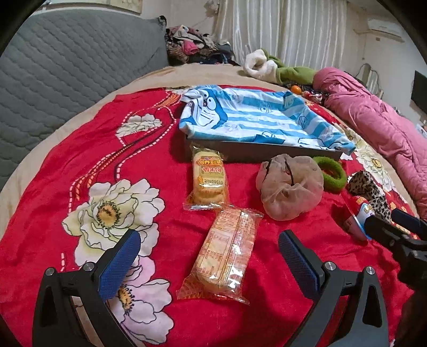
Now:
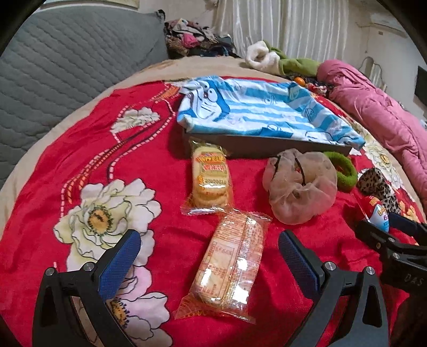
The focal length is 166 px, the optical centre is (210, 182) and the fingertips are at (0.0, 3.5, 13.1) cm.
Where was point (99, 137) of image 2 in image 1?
[105, 140]
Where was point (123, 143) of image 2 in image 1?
[128, 146]
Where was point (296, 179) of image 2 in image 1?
[285, 180]
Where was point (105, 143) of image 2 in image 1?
[111, 146]
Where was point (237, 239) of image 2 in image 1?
[232, 229]
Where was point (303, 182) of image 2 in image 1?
[291, 182]
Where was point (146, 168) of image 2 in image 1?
[150, 170]
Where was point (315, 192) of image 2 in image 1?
[303, 191]
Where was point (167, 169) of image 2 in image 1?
[169, 171]
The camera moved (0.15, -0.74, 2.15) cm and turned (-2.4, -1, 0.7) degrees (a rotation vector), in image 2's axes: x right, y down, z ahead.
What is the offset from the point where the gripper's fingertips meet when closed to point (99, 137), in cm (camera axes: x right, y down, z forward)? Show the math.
Match in image 1: (105, 140)
Lens distortion: too large to triangulate
Depth: about 22.7 cm
Right of the camera: about -19.0 cm
Down from the camera: about -7.8 cm
Offset = (right, down, depth) - fingertips = (-19.0, -7.8, 22.7) - (0.0, 3.5, 13.1) = (-19.0, -11.3, 9.6) cm
Between the fingers? no
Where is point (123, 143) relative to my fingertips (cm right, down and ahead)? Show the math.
Match in image 1: (128, 146)
Lens distortion: too large to triangulate
Depth: about 21.7 cm
Right of the camera: about -13.1 cm
Down from the camera: about -5.9 cm
Offset = (right, down, depth) - fingertips = (-13.1, -5.9, 21.7) - (0.0, 3.5, 13.1) = (-13.1, -9.4, 8.6) cm
Between the fingers? no
